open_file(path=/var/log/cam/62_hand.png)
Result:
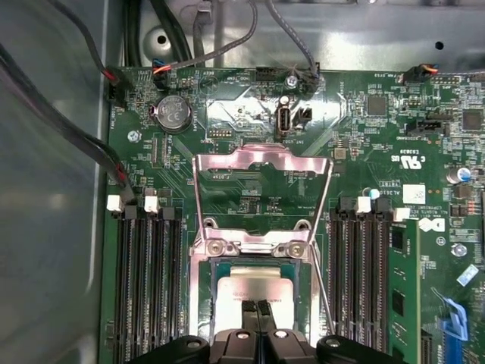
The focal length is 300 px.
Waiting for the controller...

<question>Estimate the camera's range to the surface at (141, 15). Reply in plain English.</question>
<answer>The surface at (141, 15) has a depth from the camera of 20.4 cm.</answer>
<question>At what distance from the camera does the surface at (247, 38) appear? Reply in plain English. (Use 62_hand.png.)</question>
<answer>The surface at (247, 38) has a depth from the camera of 16.5 cm.</answer>
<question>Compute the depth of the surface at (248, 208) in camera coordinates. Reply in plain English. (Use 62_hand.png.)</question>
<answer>The z-distance from the camera to the surface at (248, 208) is 17.9 cm.</answer>
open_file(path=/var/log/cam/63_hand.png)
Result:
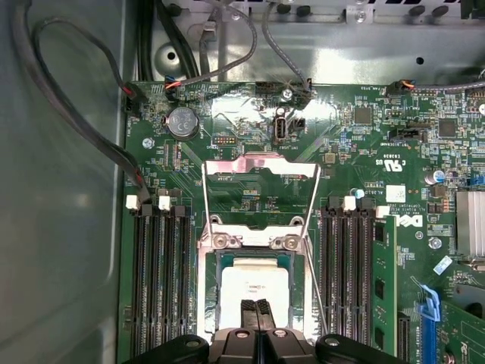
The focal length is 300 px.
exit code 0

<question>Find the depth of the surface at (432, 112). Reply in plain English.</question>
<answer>The z-distance from the camera to the surface at (432, 112) is 20.5 cm.</answer>
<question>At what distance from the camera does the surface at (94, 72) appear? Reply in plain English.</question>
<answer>Measured from the camera, the surface at (94, 72) is 16.8 cm away.</answer>
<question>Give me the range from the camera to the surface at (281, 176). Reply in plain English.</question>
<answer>The z-distance from the camera to the surface at (281, 176) is 20.3 cm.</answer>
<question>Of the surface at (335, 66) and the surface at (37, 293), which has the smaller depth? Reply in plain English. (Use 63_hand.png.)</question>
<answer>For the surface at (335, 66) versus the surface at (37, 293), closer to the camera is the surface at (37, 293).</answer>
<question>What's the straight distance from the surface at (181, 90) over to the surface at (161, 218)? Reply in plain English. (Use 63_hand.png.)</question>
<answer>The vector from the surface at (181, 90) to the surface at (161, 218) has a length of 9.0 cm.</answer>
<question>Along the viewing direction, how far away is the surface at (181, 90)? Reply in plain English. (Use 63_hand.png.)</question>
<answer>The distance from the camera to the surface at (181, 90) is 20.9 cm.</answer>
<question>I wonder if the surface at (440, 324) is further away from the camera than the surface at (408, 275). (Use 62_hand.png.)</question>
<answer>Yes</answer>
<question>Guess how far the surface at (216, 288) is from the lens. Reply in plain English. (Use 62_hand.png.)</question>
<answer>Seen from the camera, the surface at (216, 288) lies at a depth of 17.1 cm.</answer>
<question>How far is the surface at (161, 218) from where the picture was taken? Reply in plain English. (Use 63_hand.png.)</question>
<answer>The distance between the lens and the surface at (161, 218) is 19.8 cm.</answer>
